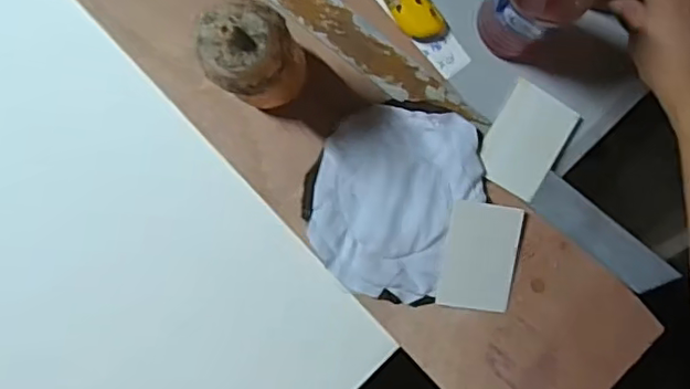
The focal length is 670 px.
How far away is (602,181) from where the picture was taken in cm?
129.8

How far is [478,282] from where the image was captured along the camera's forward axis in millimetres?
569

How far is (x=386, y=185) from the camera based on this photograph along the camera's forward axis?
1.842 ft

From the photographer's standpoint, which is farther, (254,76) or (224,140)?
(224,140)

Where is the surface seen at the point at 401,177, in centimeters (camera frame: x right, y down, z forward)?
(4.8, -1.5, 56.1)

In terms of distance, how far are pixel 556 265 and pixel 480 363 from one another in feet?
0.346

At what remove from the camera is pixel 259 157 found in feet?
1.885

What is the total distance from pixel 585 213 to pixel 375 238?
0.184 metres

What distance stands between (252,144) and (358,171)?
3.51 inches

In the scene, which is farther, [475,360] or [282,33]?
[475,360]

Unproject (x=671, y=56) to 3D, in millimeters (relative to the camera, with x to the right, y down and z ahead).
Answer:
(245, -102, 463)

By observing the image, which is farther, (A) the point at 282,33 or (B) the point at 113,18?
(B) the point at 113,18

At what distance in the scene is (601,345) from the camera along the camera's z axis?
58.1 cm

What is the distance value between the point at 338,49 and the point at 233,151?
120mm

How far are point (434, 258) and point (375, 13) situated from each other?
0.699 feet

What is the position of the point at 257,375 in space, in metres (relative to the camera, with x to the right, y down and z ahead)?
(-0.107, 0.236, 0.958)

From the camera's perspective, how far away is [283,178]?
575 mm

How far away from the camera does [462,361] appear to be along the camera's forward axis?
578 mm

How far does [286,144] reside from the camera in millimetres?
571

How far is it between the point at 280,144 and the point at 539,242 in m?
0.236

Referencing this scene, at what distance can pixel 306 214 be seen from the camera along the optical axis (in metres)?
0.571
